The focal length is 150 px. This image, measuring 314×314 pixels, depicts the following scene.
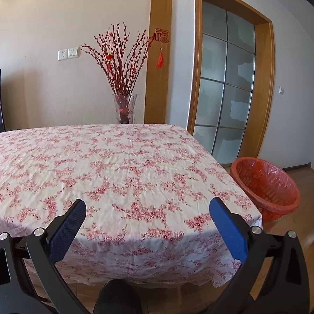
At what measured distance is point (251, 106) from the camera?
1521mm

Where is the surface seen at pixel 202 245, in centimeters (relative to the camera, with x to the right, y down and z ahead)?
(8.6, 16.3, 23.3)

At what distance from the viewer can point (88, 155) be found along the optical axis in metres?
0.398

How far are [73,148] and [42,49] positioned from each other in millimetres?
1049

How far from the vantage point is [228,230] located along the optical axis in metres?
0.080

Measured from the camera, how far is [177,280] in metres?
0.356

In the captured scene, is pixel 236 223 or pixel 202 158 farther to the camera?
pixel 202 158

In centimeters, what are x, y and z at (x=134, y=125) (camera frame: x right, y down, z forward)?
(-10.4, -15.1, 69.9)

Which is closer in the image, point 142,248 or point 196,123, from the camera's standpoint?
point 142,248

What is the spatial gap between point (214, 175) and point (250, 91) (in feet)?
5.689

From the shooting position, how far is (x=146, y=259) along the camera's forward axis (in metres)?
0.232

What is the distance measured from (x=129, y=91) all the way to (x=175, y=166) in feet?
1.811

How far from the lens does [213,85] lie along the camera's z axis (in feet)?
4.527

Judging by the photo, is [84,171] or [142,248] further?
[84,171]

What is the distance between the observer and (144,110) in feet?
3.575

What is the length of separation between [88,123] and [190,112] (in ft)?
2.735

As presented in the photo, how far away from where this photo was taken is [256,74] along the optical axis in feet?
4.272
